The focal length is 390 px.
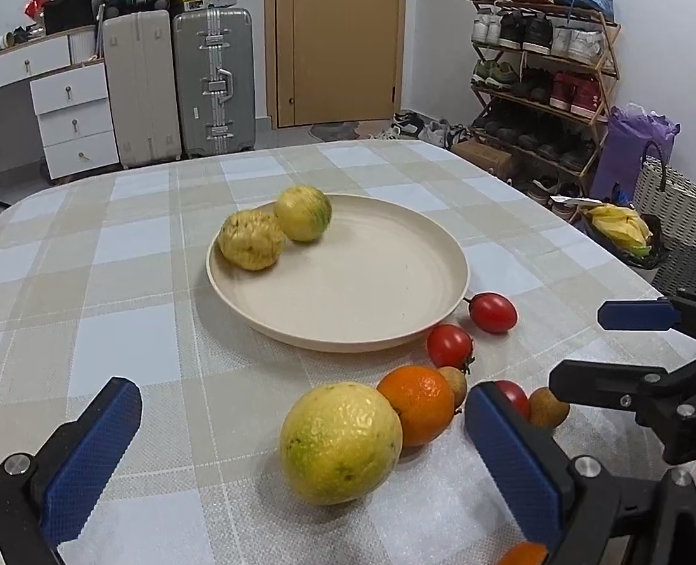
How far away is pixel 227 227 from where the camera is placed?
1.111 ft

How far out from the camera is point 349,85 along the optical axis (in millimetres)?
2855

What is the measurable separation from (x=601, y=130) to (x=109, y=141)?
2698 mm

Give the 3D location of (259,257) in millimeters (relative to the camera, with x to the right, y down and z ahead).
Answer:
(-79, -23, 345)

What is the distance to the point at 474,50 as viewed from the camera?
2239mm

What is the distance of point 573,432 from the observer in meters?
0.232

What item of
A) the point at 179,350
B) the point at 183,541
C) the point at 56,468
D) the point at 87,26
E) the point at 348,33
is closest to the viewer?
the point at 56,468

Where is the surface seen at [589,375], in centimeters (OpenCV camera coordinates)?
(11.1, 4.2, 14.9)

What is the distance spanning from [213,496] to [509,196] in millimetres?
581

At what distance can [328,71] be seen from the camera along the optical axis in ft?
8.891

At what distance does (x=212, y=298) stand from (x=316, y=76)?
2852 mm

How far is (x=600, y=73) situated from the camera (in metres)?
1.305

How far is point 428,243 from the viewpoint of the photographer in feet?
1.333

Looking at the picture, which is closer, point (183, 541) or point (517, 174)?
point (183, 541)

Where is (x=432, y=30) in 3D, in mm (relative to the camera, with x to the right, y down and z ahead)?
(723, -1956, 2555)

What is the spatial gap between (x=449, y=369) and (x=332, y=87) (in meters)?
3.012

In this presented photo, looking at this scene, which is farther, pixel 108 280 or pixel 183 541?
pixel 108 280

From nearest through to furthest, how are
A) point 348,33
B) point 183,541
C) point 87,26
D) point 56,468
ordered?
point 56,468
point 183,541
point 87,26
point 348,33

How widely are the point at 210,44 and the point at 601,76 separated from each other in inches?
81.62

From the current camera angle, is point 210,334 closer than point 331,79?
Yes

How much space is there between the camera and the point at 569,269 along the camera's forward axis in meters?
0.418

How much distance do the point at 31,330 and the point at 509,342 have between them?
429 mm

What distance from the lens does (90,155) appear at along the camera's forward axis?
1859 millimetres
